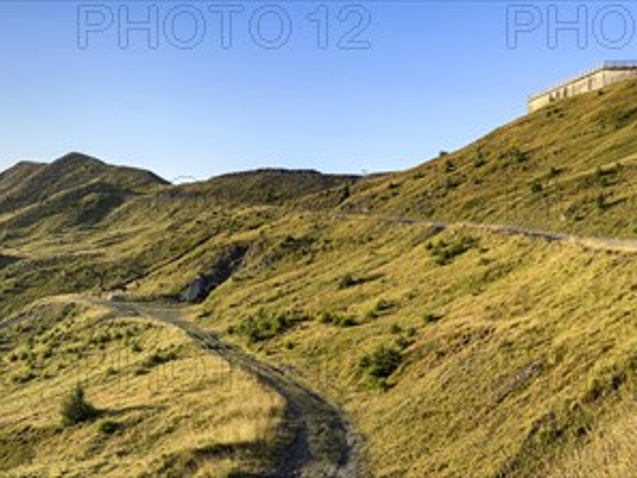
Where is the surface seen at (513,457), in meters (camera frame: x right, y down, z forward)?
(3.84, 4.32, 15.16)

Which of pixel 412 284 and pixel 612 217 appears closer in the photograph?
pixel 412 284

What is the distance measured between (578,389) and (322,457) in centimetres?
624

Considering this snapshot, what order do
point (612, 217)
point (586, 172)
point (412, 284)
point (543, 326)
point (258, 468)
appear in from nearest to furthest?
point (258, 468) < point (543, 326) < point (412, 284) < point (612, 217) < point (586, 172)

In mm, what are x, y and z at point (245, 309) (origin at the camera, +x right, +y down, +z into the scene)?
(-4599, 4448, 47506)

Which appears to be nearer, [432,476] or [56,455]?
[432,476]

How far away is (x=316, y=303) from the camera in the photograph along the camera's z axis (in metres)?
41.8

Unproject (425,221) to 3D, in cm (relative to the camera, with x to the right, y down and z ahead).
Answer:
(827, -132, 5921)

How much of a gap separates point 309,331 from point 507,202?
106 ft

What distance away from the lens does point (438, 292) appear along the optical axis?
33842mm

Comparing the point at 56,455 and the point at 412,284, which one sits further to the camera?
the point at 412,284

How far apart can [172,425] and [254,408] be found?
271 centimetres

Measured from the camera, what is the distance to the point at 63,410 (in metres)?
26.7

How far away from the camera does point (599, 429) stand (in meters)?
14.4

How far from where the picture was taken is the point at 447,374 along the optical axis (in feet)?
71.0

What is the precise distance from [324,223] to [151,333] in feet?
91.2

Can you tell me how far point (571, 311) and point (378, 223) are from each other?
38.6 meters

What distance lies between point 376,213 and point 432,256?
33.7 m

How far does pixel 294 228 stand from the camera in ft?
231

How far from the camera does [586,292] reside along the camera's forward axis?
23768mm

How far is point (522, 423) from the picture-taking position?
16.3 m

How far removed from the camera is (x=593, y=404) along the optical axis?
621 inches

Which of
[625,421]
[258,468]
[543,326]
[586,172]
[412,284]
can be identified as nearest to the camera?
[625,421]
